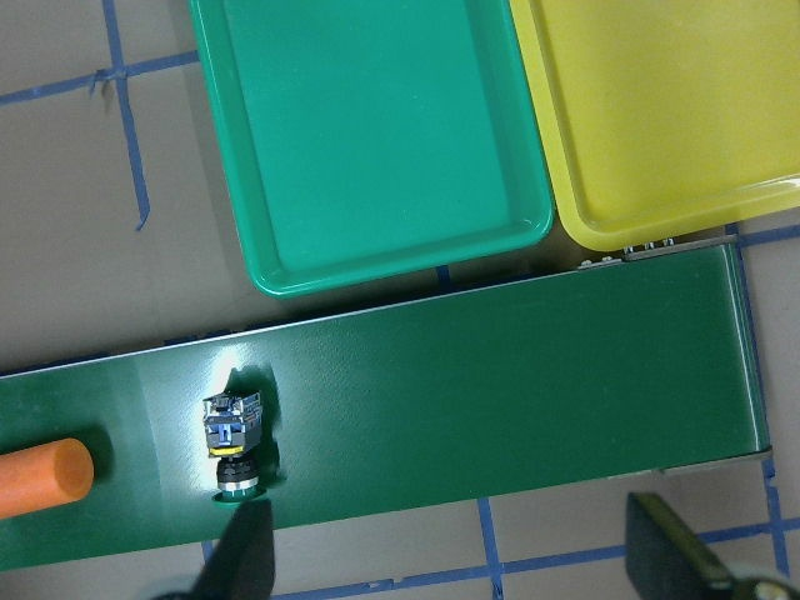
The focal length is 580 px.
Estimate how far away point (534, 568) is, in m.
0.494
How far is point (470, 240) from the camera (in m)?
0.469
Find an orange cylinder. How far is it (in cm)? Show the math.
Position in the image: (45, 475)
Edges: (35, 446), (50, 507)
Apparent span = sqrt((50 - 35)^2 + (507 - 446)^2) = 63 px
Real span: about 4.5 cm
Distance from the camera = focal length * real span / apparent span = 580 * 4.5 / 63 = 41.4 cm
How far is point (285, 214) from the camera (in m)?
0.491
